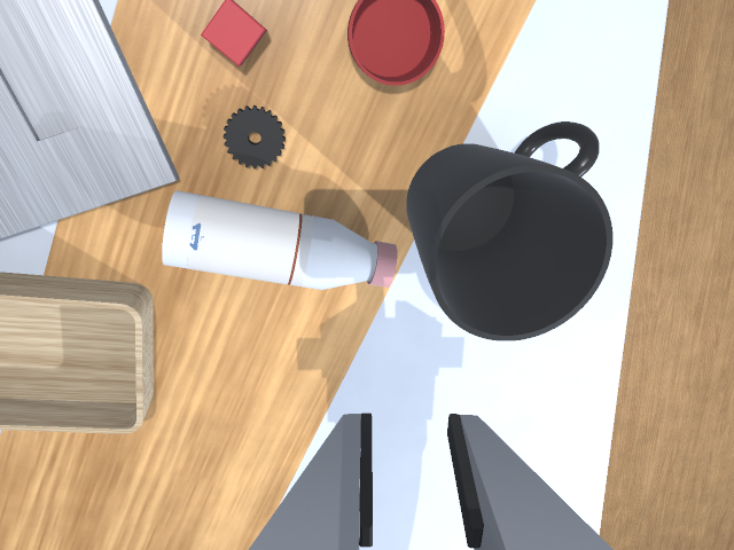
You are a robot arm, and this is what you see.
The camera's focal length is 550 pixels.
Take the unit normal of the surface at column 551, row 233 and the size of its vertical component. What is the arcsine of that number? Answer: 5 degrees
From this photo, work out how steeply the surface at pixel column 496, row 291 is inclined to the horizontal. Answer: 85 degrees
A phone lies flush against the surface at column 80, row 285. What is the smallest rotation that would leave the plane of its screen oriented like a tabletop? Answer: 90 degrees
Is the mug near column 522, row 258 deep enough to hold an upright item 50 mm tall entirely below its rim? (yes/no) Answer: yes
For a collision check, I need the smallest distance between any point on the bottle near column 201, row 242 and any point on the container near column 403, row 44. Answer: 90 mm
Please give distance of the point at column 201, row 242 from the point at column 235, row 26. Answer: 123 mm
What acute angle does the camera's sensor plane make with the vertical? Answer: 65 degrees
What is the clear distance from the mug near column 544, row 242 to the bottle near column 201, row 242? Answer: 13 mm
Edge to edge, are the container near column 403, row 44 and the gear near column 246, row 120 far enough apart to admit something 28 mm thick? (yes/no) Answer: yes
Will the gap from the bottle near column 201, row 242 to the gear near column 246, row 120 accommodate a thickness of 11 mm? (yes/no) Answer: yes
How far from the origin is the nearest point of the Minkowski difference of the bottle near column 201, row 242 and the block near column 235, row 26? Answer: 80 mm
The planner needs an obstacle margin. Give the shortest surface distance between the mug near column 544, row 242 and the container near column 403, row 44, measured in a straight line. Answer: 49 mm
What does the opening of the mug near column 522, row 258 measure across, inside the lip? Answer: 92 mm
